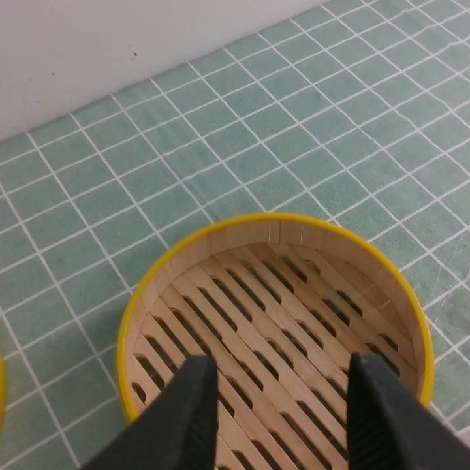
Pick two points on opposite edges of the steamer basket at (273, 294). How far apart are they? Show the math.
Real span ≈ 22.1 cm
Opposite edges: (118, 343), (430, 339)
Apparent span = √((430 - 118)² + (343 - 339)²) = 312 px
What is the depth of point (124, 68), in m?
0.638
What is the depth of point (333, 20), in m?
0.726
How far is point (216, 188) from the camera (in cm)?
57.7
